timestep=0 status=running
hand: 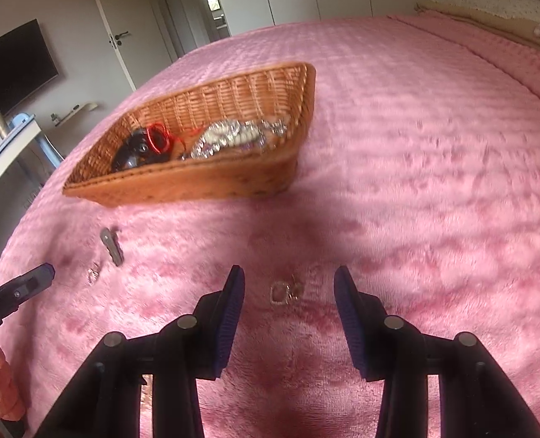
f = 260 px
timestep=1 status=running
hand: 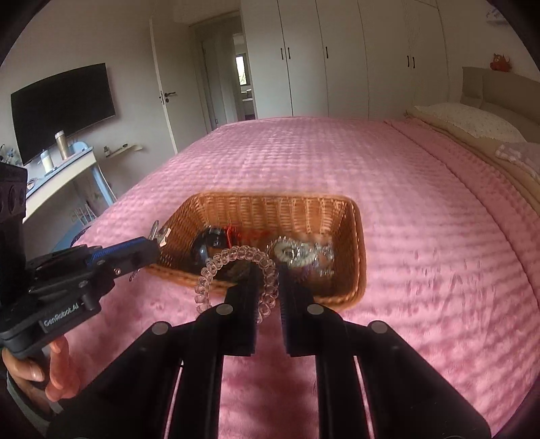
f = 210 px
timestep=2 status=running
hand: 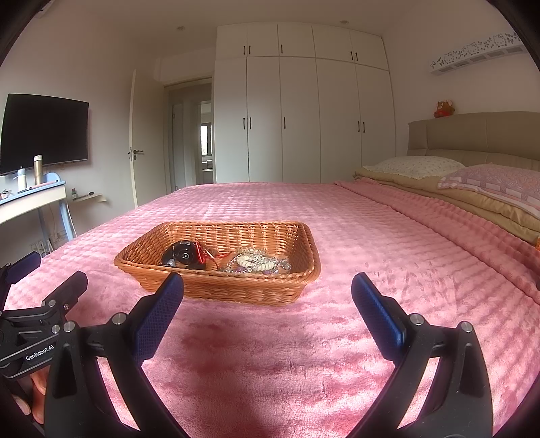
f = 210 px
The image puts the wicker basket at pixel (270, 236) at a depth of 15.3 inches.
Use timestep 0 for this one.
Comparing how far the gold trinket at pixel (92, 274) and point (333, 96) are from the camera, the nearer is the gold trinket at pixel (92, 274).
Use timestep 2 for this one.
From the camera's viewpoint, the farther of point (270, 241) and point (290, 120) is point (290, 120).
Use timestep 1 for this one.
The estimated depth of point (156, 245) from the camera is 5.6 inches.
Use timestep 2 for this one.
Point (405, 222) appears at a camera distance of 22.4 inches.
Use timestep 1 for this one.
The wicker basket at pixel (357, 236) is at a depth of 9.5 inches.
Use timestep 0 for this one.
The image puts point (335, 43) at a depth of 21.4 inches.
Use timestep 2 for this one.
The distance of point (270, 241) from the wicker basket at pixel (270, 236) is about 0.4 inches.
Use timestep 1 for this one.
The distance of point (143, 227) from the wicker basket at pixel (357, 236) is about 17.0 inches.
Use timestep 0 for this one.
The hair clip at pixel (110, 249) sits 8.6 inches from the camera.
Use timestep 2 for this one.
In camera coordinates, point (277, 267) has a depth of 12.2 inches.
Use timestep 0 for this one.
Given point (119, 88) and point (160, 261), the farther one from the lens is point (119, 88).
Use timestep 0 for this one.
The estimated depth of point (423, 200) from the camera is 6.6 inches.
